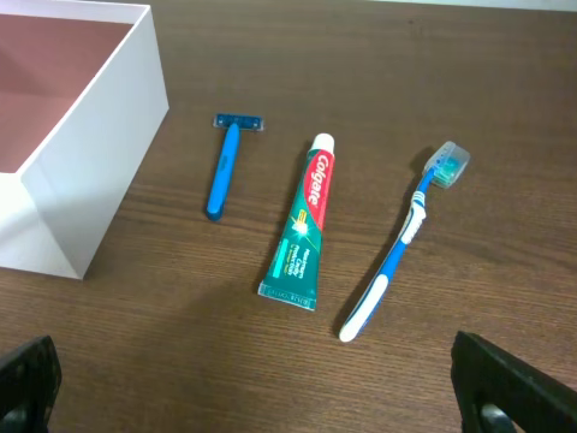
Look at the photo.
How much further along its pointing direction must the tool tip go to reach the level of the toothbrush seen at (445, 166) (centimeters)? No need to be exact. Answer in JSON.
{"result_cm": 21}
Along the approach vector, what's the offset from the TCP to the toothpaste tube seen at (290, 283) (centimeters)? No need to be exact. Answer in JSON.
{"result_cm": 12}
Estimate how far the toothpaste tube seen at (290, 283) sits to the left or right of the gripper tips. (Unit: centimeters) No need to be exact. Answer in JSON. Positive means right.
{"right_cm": 3}
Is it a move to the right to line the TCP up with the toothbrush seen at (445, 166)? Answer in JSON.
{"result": true}
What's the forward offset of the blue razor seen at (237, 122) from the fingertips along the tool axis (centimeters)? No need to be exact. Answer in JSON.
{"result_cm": 27}
